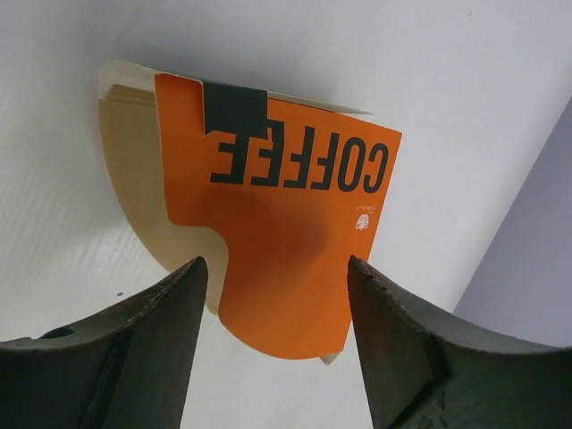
**Question:** What is the distance between the camera and the point at [427, 242] (centimeters)?
**Answer:** 33.2 centimetres

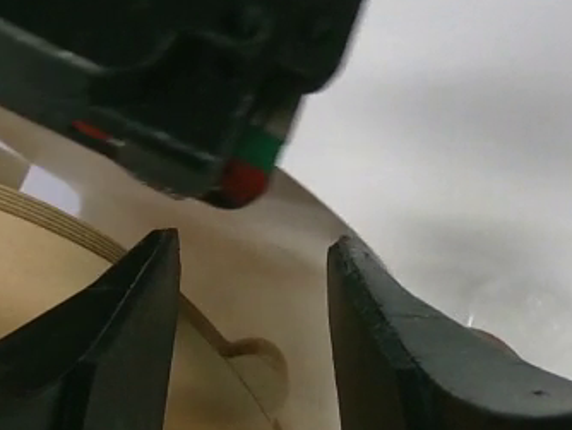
**Question:** What is the distance between the camera and the point at [418, 412] (centimeters)?
**Answer:** 6.9 centimetres

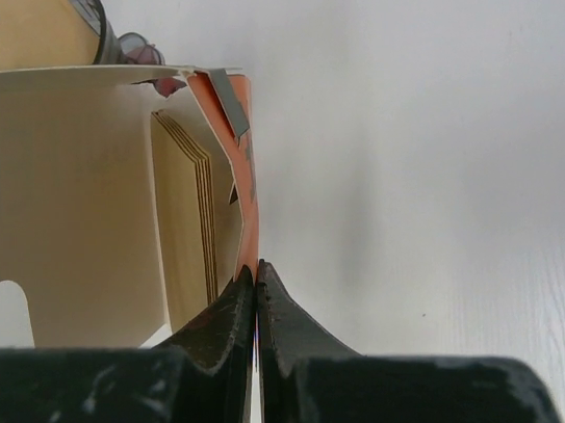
**Question:** What is the distance between the camera and the point at [382, 5] (centimeters)?
**Answer:** 43.4 centimetres

